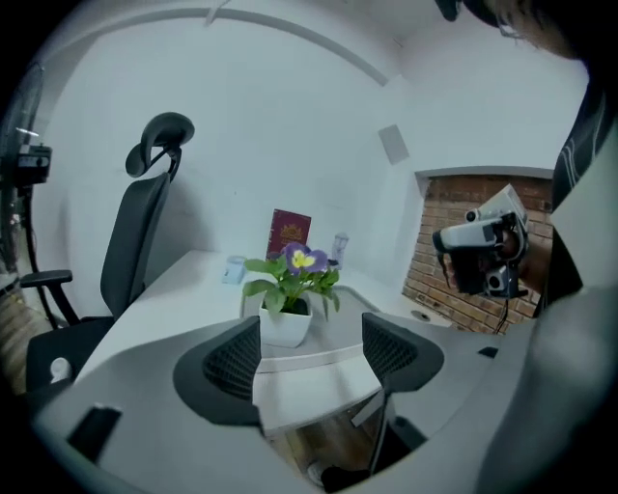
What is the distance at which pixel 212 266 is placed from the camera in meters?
0.411

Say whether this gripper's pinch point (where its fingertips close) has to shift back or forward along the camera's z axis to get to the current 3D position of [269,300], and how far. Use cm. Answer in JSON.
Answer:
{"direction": "forward", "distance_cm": 4.3}

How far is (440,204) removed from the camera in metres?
0.670

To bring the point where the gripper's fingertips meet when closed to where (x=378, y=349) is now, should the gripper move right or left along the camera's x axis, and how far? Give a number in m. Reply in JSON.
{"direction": "right", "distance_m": 0.028}

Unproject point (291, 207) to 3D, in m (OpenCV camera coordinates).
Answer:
(-0.082, -0.167, 0.619)

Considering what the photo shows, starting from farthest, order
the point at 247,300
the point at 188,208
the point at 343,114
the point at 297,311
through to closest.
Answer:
the point at 343,114
the point at 188,208
the point at 247,300
the point at 297,311

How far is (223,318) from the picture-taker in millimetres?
221

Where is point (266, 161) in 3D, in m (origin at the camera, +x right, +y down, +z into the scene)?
(-0.176, -0.346, 0.534)

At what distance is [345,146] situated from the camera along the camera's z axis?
64.9 cm

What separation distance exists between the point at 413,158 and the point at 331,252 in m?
0.746

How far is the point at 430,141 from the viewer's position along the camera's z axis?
0.592 m

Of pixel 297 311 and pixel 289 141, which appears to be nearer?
pixel 297 311

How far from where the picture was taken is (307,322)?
0.170 meters

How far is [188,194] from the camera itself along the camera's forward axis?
44.3 cm

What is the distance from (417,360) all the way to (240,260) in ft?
1.487

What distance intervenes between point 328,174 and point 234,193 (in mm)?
432

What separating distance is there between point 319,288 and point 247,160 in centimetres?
57.6

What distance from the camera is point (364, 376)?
157 millimetres

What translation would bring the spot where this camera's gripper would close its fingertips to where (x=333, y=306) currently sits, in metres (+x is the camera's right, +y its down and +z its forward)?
(0.048, 0.091, 0.220)

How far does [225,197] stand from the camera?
1.661 ft

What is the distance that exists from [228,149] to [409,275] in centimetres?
116.2

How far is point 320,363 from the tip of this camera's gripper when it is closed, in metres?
0.122

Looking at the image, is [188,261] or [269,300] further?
[188,261]

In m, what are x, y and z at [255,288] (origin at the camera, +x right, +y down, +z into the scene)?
(-0.068, 0.052, 0.171)

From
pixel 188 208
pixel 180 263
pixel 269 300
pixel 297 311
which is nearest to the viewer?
pixel 269 300

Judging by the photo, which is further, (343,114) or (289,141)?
(343,114)

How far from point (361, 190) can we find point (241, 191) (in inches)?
23.58
